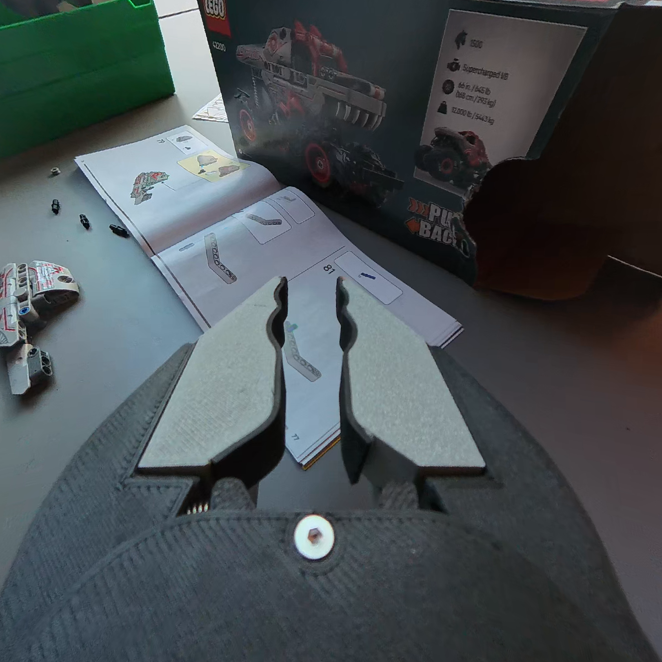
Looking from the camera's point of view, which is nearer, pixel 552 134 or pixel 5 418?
pixel 552 134

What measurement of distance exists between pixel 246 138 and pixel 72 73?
23.9cm

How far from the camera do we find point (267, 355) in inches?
3.57

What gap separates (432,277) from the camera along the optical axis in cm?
23.2

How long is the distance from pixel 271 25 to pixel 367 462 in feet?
0.837

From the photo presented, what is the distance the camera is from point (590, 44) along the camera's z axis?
0.117m

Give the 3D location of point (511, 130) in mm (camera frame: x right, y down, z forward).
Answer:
(82, -92, 149)

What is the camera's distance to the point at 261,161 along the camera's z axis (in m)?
0.295

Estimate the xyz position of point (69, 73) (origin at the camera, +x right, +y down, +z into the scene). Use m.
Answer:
(-0.290, -0.285, 0.329)

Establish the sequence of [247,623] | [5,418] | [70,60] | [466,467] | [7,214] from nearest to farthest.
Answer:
1. [247,623]
2. [466,467]
3. [5,418]
4. [7,214]
5. [70,60]

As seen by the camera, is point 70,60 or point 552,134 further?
point 70,60

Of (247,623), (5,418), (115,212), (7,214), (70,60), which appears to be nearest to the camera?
(247,623)

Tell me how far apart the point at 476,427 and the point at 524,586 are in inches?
1.19

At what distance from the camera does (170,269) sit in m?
0.215

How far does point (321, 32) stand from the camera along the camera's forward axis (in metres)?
0.176

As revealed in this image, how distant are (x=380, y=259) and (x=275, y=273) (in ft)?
0.255

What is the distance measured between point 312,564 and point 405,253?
0.736ft

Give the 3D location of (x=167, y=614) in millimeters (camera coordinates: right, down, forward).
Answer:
(-21, 36, 44)

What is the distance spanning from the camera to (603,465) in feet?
0.545

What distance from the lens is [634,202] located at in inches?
8.19

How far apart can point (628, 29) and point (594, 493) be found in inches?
8.36

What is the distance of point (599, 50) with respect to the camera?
117 mm

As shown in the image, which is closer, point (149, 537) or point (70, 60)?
point (149, 537)
